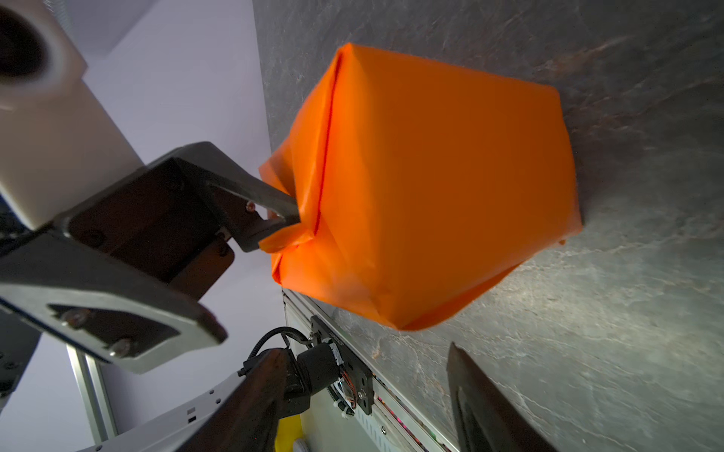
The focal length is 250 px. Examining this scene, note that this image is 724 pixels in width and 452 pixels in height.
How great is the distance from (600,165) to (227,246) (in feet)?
0.712

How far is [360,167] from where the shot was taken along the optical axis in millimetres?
84

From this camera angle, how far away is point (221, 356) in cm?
63.9

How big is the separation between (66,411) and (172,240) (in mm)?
681

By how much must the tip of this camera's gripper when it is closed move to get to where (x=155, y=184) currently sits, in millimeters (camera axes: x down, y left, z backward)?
(-66, 106, -34)

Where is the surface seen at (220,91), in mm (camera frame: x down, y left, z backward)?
(-258, 320, -555)

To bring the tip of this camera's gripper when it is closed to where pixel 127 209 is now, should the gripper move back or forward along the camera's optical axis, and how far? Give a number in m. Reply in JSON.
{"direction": "forward", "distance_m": 0.024}

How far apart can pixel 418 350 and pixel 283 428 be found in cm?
68.4

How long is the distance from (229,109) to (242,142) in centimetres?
7.0

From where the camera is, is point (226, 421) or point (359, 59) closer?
point (226, 421)

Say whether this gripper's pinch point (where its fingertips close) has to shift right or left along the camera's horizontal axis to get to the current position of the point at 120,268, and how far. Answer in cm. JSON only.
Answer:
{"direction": "left", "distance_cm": 8.6}

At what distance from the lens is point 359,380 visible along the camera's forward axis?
0.380 metres

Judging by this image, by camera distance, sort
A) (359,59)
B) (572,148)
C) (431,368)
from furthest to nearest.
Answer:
(431,368) > (572,148) > (359,59)

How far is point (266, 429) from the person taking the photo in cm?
8.0

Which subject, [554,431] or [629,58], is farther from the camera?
[554,431]

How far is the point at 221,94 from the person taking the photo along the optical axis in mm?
557

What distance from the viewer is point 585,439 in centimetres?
15.6

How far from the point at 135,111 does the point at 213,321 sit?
608mm

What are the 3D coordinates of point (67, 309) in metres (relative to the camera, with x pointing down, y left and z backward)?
(0.034, 0.116, -0.098)

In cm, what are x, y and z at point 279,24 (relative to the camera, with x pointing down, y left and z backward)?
(-31.4, 15.1, -44.0)

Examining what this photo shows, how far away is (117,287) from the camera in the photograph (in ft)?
0.286

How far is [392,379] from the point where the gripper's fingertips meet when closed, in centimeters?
27.3

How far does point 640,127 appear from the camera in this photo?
117mm

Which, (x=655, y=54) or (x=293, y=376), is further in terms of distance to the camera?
(x=293, y=376)

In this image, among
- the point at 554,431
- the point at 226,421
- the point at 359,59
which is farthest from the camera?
the point at 554,431

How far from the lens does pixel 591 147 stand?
0.133 m

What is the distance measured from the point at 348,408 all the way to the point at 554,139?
48.9 centimetres
